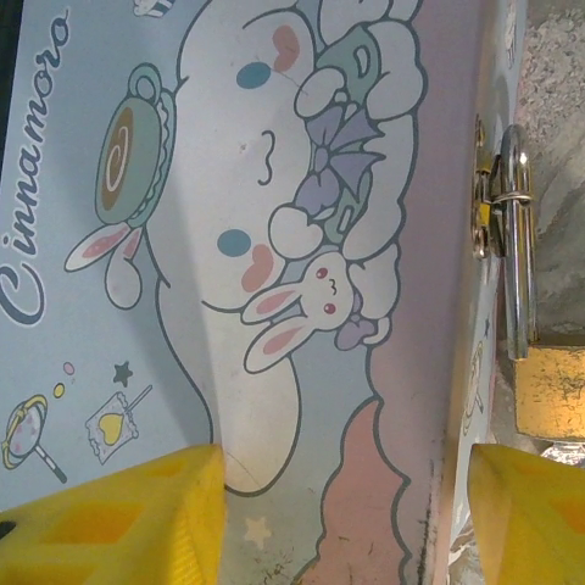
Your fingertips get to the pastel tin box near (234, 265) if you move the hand 2.2 cm to the left, 3.5 cm up and 2.0 cm forward.
